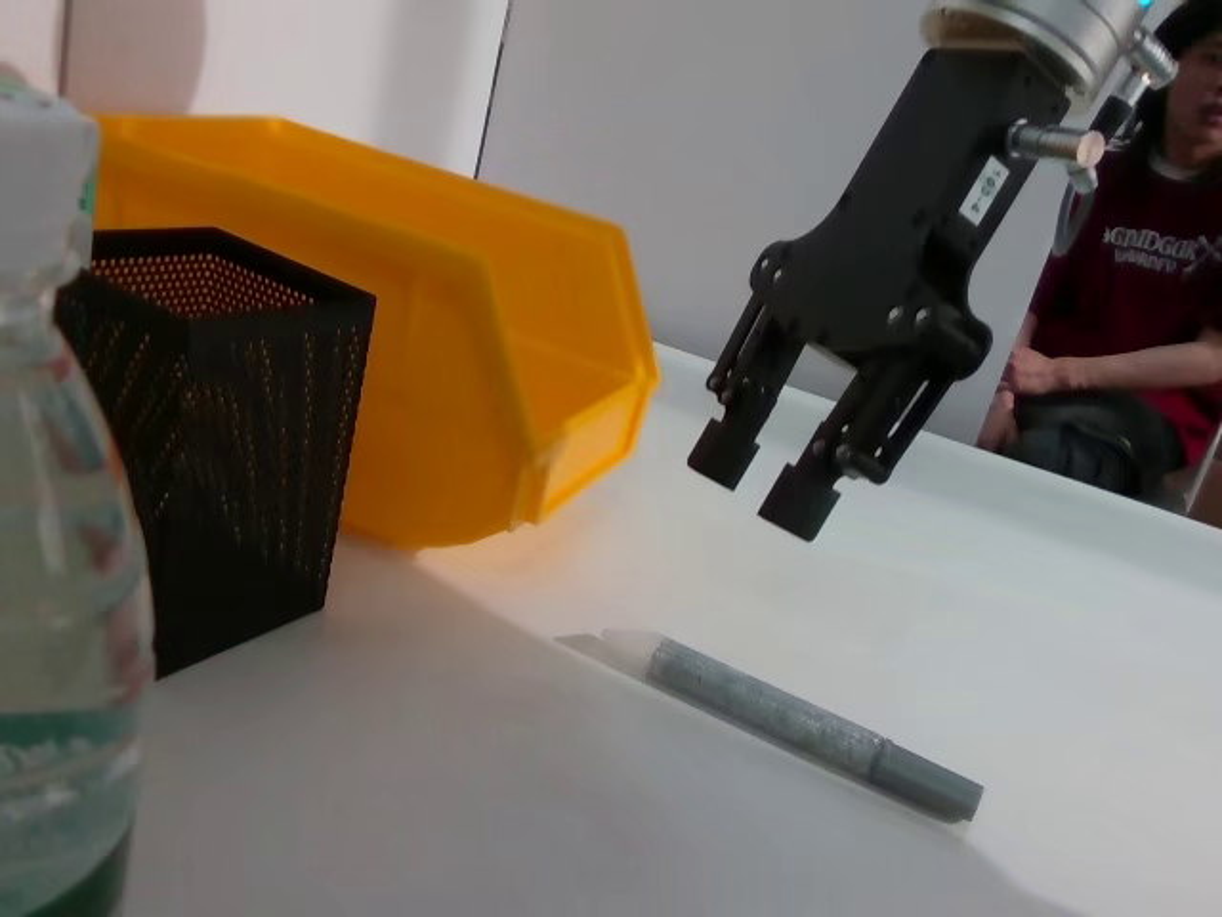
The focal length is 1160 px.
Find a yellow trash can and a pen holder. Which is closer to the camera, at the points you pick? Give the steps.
Yellow trash can: at (510, 377), depth ≈ 39.0 cm
Pen holder: at (218, 348), depth ≈ 30.2 cm
Compare the depths: 30.2 < 39.0
Closer: pen holder
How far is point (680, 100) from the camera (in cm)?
79.6
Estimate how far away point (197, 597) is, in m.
0.332
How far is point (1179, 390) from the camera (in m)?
1.956
